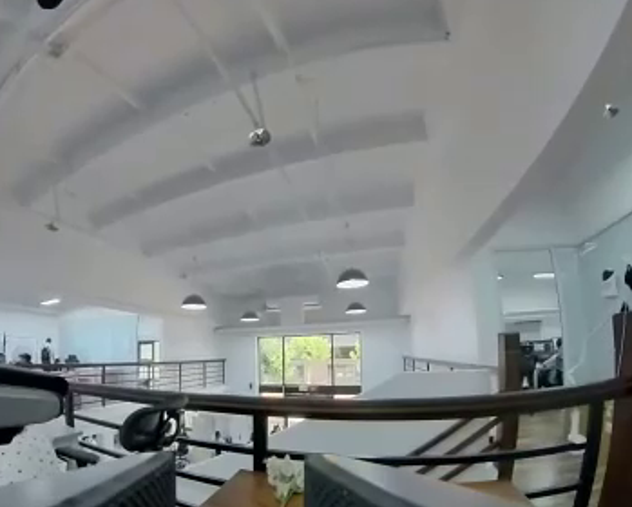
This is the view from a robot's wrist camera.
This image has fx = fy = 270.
For this image, is the black railing near (352,406) less than 1.7 feet away from the camera? (Y/N)
=> N
Depth of the surface at (238,319) from the viewer?
=> 19.3 feet
So how far away from us is the surface at (397,95) in this picture?
=> 9.6 feet
Compared with the surface at (13,261), is the surface at (163,91) farther from the camera? (Y/N)
=> N
Work out how far the black railing near (352,406) is from the surface at (13,261).
=> 18.0 feet
So how far away from us is the surface at (8,245) in this picture?
=> 9.2 feet
what depth is the surface at (473,283) at
=> 10.8 feet
